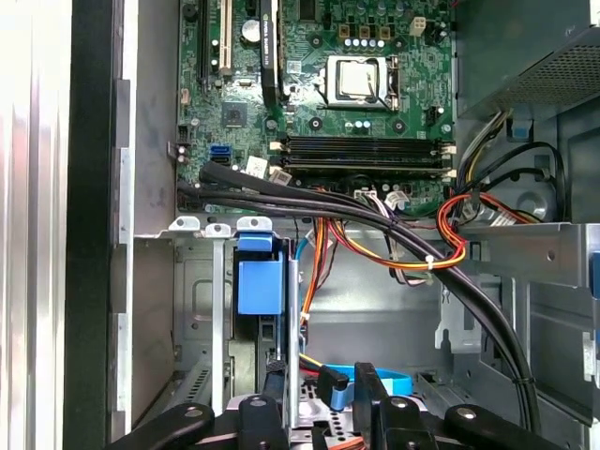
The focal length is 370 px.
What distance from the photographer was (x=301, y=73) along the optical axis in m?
0.328

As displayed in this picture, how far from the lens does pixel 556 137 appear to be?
34.8 cm

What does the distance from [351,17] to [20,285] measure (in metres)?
0.380

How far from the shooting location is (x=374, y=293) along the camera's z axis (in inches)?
13.49

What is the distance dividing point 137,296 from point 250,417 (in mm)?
167

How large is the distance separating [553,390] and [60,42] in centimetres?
49.5

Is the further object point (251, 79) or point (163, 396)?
point (251, 79)

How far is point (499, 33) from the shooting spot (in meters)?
0.277

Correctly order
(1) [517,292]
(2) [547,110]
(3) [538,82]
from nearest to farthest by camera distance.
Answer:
1. (1) [517,292]
2. (3) [538,82]
3. (2) [547,110]

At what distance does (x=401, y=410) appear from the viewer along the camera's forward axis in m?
0.103

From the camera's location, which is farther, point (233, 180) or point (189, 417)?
point (233, 180)

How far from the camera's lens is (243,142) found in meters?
0.323

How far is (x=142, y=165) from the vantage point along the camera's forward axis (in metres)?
0.243

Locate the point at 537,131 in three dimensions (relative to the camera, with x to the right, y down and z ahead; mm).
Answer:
(225, -93, 348)

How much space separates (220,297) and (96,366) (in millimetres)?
61

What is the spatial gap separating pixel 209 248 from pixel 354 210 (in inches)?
5.59

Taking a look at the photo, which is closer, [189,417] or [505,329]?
[189,417]

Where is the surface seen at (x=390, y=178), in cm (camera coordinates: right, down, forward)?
(7.7, -4.4, 31.7)

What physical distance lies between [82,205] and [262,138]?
18.8cm

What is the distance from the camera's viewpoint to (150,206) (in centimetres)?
25.7

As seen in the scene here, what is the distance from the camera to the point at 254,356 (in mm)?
185

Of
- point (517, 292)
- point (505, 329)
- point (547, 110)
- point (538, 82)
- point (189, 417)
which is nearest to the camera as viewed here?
point (189, 417)

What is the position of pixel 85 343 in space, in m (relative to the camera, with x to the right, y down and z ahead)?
(-0.094, 0.050, 0.160)
